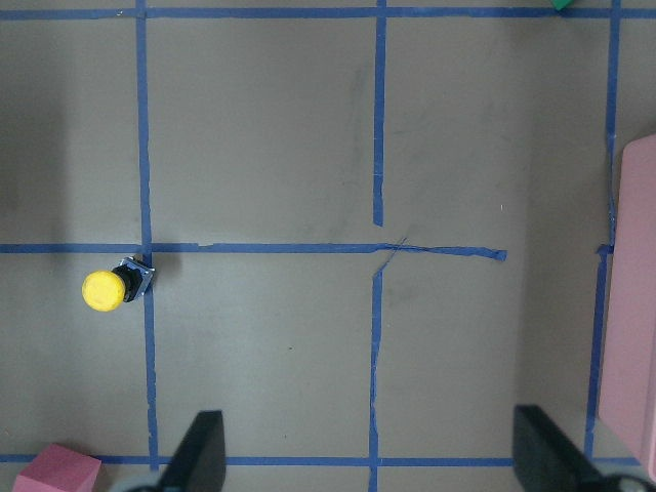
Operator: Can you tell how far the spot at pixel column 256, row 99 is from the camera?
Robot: approx. 48.5 centimeters
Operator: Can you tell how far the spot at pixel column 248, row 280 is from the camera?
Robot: approx. 50.3 centimeters
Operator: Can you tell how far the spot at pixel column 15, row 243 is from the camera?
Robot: approx. 50.3 centimeters
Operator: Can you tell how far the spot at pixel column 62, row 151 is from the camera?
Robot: approx. 49.3 centimeters
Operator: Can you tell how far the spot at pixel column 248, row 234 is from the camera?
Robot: approx. 49.8 centimeters
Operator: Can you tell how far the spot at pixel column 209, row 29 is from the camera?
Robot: approx. 47.9 centimeters
